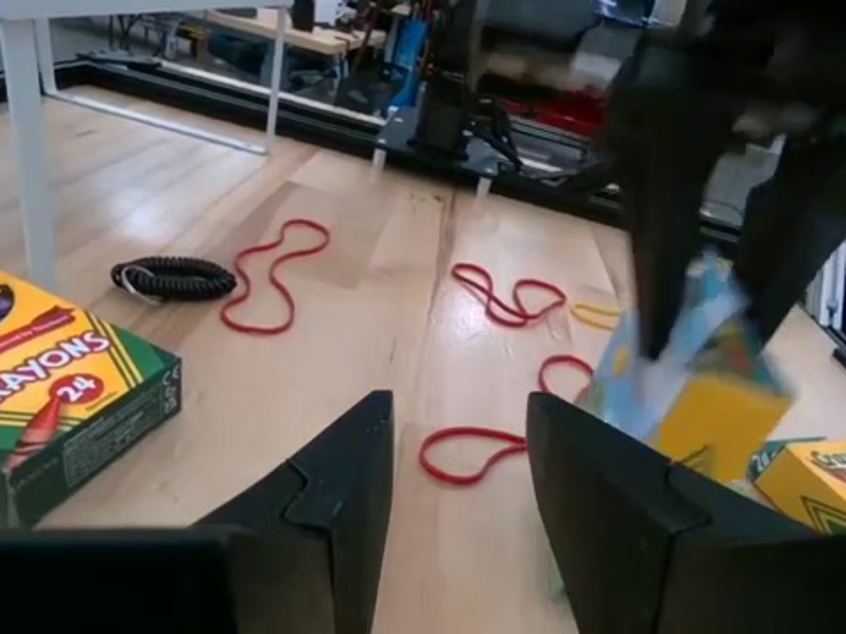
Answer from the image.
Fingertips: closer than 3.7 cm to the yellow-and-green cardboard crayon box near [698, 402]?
No
